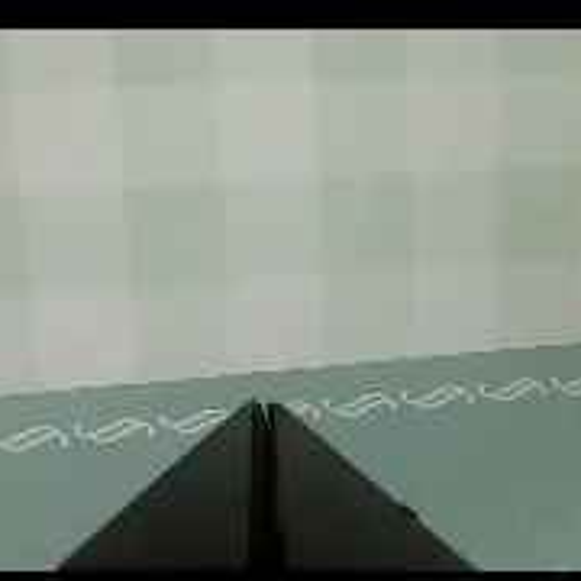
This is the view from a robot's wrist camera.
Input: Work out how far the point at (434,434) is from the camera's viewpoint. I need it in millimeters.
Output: 342
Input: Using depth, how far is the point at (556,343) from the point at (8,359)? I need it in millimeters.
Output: 234
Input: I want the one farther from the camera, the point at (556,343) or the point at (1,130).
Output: point at (556,343)
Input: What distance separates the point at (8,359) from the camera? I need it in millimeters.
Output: 306
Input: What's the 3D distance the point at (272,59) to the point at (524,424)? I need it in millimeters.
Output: 193
